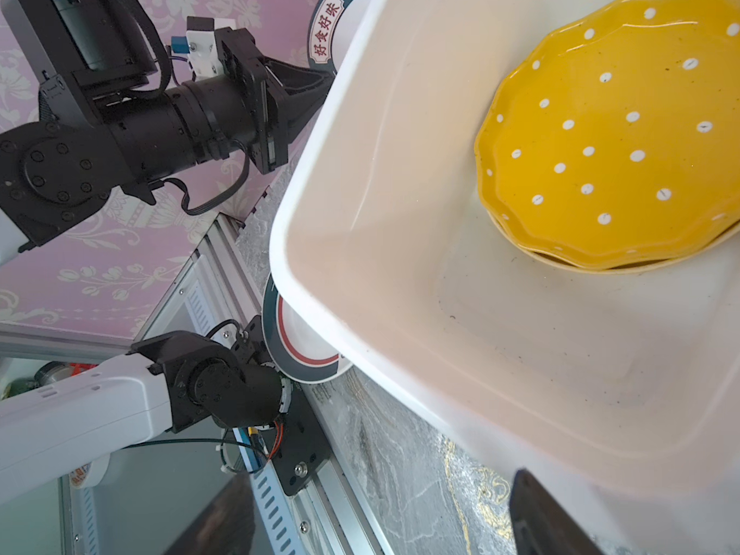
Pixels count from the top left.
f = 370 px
1. Break down the path from the hand to the yellow plate at x=649, y=120 into its three gripper-frame parts.
Looks like 0.194 m to the right, 0.067 m up and 0.216 m forward.
